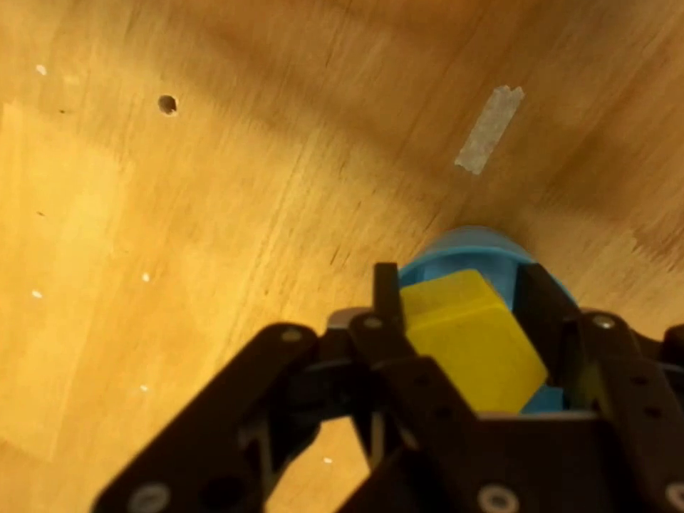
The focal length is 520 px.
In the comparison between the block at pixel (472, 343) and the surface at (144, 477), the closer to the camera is the surface at (144, 477).
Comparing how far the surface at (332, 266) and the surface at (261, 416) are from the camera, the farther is the surface at (332, 266).
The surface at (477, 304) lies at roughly 14.5 centimetres from the camera.
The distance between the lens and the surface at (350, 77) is 23.8 centimetres.
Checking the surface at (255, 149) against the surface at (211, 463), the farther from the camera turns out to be the surface at (255, 149).
